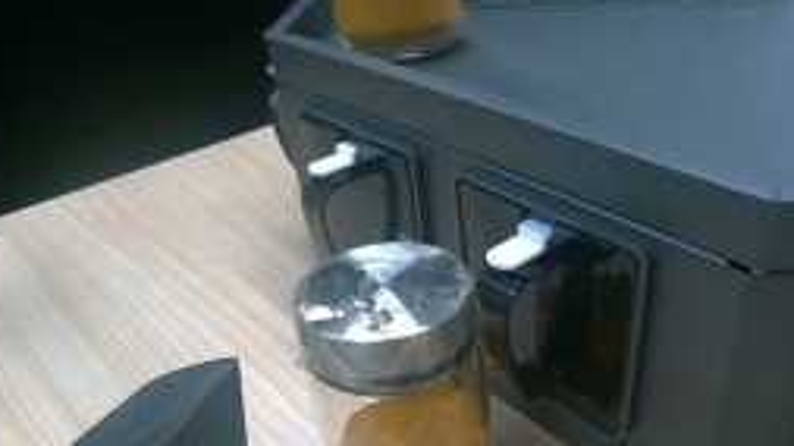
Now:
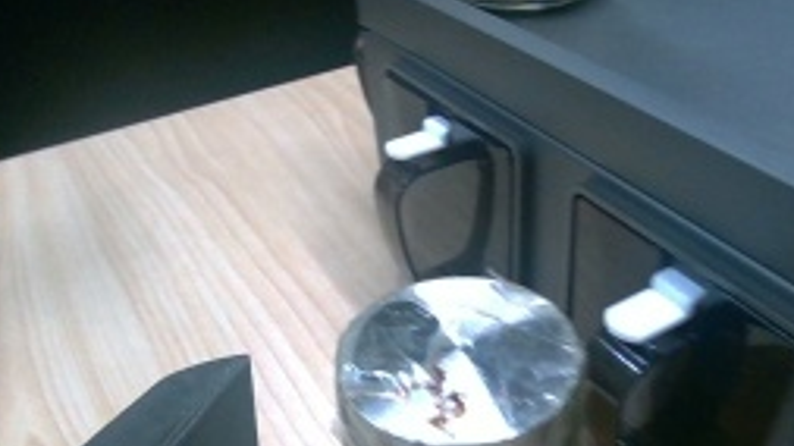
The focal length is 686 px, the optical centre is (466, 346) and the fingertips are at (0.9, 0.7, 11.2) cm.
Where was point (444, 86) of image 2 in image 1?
[348, 117]
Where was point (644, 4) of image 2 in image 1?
[500, 48]
